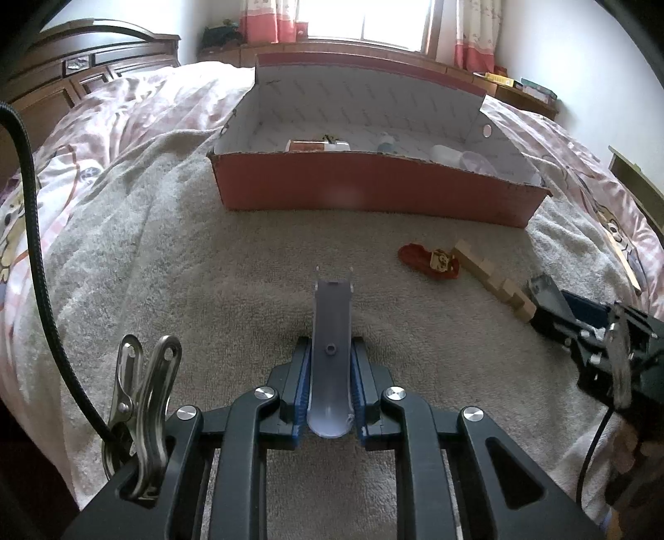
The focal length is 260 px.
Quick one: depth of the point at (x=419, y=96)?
232 millimeters
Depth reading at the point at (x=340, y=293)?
121 millimeters
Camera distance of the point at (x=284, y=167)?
143 millimeters
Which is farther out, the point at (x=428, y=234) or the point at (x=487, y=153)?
the point at (x=487, y=153)
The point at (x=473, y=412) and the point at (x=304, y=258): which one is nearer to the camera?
the point at (x=473, y=412)
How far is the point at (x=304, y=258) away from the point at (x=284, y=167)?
58 millimeters
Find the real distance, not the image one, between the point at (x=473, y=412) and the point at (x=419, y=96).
313 millimeters
